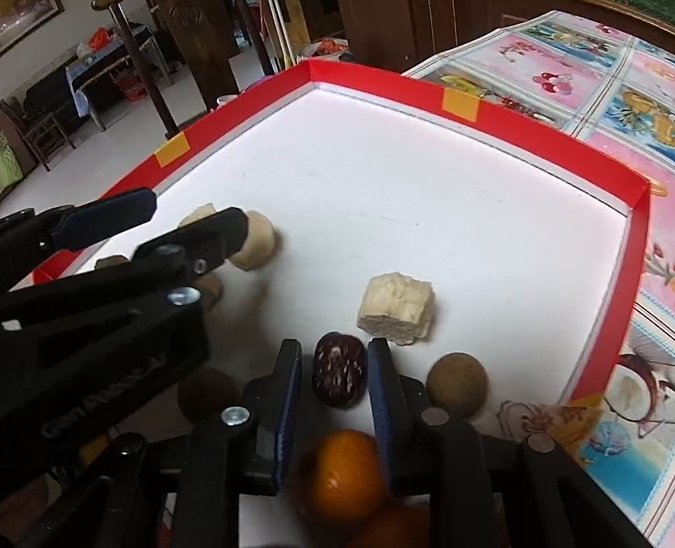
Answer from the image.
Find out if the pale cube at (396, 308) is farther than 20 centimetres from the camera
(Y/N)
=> N
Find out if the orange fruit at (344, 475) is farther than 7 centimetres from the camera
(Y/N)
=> Y
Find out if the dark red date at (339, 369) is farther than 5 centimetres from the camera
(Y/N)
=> Y
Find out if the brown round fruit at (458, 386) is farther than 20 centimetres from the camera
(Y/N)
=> N
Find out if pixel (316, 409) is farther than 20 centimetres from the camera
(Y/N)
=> N
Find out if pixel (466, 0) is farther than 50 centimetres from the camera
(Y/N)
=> Y
